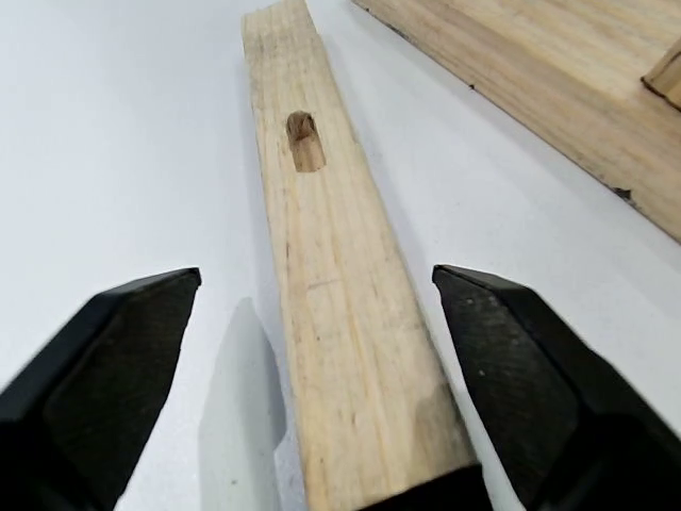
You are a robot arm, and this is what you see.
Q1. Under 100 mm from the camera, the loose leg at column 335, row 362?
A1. Yes.

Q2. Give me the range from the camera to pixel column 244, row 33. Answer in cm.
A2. ~16.1 cm.

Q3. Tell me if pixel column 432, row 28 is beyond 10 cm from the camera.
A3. Yes.

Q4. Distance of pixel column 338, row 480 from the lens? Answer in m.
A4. ~0.069 m.

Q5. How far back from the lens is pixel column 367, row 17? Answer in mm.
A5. ~213 mm.

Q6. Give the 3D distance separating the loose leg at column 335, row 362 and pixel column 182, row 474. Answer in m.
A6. ~0.058 m.

